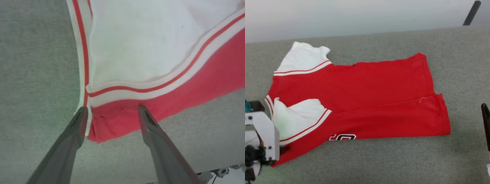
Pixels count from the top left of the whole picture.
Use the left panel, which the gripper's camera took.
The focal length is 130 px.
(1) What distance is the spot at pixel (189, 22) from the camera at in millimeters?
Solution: The spot at pixel (189, 22) sits about 101 mm away.
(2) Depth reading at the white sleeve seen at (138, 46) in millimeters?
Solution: Roughly 102 mm.
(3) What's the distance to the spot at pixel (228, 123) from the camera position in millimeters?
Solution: That's 157 mm.
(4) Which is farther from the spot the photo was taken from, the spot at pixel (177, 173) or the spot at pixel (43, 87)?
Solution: The spot at pixel (43, 87) is the more distant one.
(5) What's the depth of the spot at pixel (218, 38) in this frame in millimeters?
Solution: Roughly 112 mm.
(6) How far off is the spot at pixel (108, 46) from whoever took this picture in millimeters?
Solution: The spot at pixel (108, 46) sits about 98 mm away.
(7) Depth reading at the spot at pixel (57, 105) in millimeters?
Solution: Maybe 117 mm.
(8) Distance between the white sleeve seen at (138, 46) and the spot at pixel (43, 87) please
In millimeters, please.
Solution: My estimate is 92 mm.
